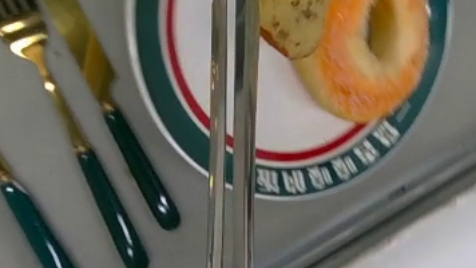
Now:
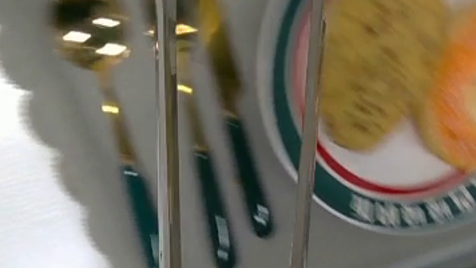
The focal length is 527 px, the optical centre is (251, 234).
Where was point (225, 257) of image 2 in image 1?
[133, 258]
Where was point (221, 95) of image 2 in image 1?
[91, 87]
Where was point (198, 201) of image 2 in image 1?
[94, 205]
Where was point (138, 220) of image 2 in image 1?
[28, 237]
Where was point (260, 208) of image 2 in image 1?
[162, 199]
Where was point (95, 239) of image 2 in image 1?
out of view
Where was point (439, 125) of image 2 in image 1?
[328, 82]
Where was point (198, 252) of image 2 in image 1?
[104, 257]
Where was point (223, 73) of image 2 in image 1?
[91, 63]
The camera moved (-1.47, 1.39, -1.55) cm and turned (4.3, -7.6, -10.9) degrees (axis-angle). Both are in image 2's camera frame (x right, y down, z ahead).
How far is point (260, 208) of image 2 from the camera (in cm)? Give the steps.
Match in image 1: (162, 199)
Lens distortion: small
Without the rotation = (162, 199) rotated by (-4.3, 7.6, 10.9) degrees = (237, 229)
Shift in x = 237 − 260 = -23 px
Pixels from centre = 237 − 251 = -14 px
Depth = (focal length × move right − pixels from centre × move ahead) / shift = (527 × (-1.47) − (-14) × (-1.55)) / (-23) = (-774.69 − 21.7) / (-23) = -796.39 / (-23) = 34.6 cm
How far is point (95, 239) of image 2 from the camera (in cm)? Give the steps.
Match in image 1: out of view, so can't triangulate
Depth ≈ 33.6 cm
